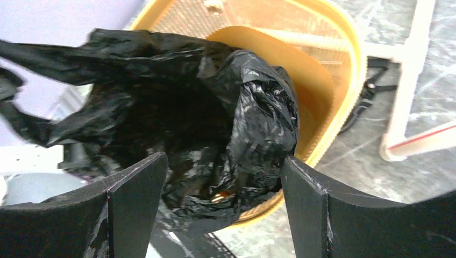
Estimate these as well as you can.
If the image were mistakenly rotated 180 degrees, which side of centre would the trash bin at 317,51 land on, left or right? Left
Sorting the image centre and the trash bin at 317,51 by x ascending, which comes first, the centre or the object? The centre
